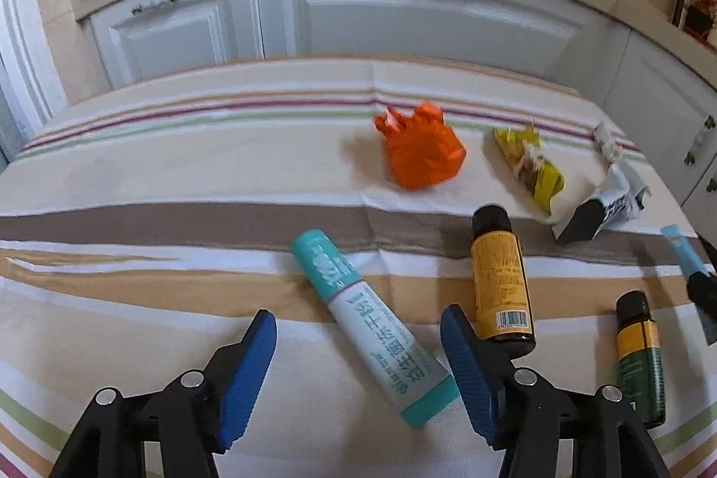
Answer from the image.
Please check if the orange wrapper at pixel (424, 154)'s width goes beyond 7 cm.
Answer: No.
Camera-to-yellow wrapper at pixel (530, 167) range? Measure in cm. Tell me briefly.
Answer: It's roughly 17.6 cm from the lens.
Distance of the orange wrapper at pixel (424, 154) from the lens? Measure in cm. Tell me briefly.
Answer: 16.0 cm.
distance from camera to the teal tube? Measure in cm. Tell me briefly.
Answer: Estimated at 11.4 cm.
